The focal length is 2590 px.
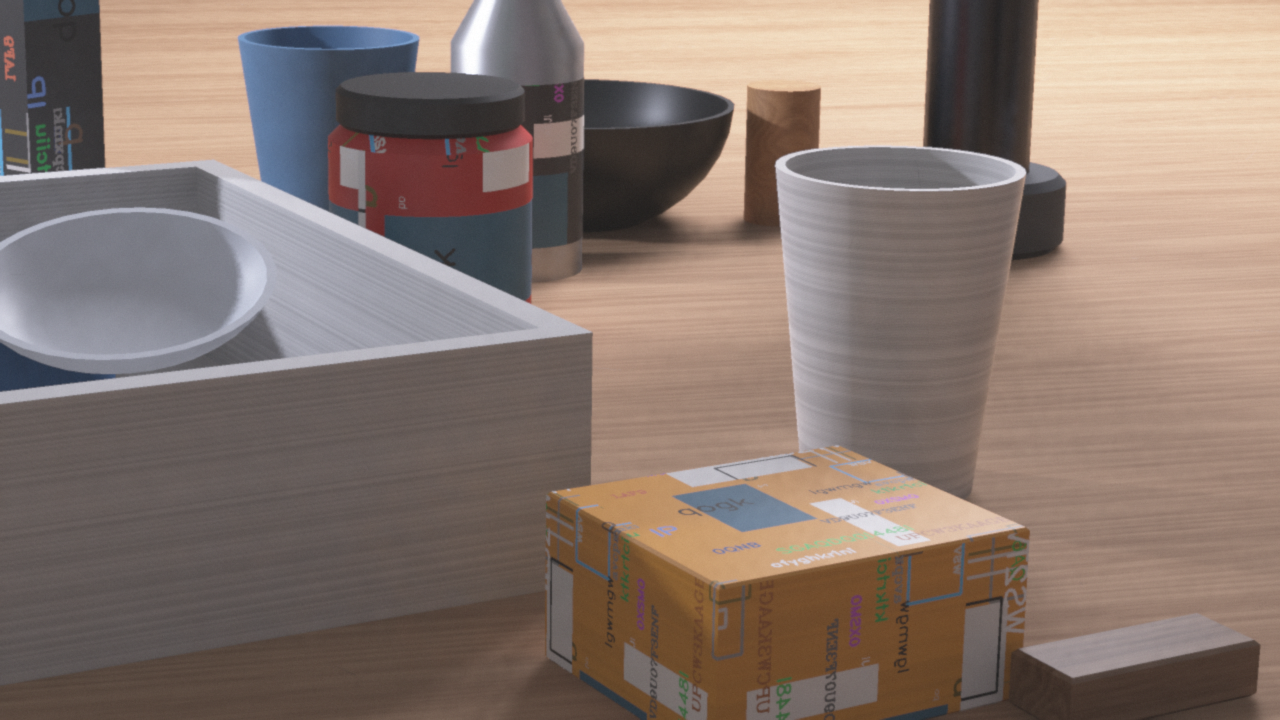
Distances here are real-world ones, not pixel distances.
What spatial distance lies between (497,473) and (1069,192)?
68.5 cm

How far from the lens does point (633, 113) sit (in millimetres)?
1314

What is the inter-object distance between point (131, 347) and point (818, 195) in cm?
21.4

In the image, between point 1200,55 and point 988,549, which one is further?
point 1200,55

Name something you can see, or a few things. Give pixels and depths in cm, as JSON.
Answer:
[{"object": "cylinder", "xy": [774, 137], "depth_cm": 124.1}, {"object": "block", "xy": [1135, 671], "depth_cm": 65.2}]

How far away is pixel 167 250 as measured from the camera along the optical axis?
823 millimetres

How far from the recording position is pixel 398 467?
71.2 cm

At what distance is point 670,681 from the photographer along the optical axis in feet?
2.090

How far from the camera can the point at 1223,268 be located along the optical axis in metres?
1.177

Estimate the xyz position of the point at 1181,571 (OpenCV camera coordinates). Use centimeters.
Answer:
(16.1, 6.3, 77.1)

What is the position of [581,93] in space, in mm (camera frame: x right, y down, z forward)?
(-25, -116, 1126)

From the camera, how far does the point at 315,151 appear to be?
118.2 cm

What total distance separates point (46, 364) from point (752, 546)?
241 mm

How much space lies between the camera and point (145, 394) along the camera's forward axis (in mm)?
670

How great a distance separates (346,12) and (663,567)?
1.446 m

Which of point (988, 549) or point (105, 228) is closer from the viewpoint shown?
point (988, 549)

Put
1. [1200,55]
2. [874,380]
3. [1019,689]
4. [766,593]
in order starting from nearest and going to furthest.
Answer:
1. [766,593]
2. [1019,689]
3. [874,380]
4. [1200,55]

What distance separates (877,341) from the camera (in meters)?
0.803
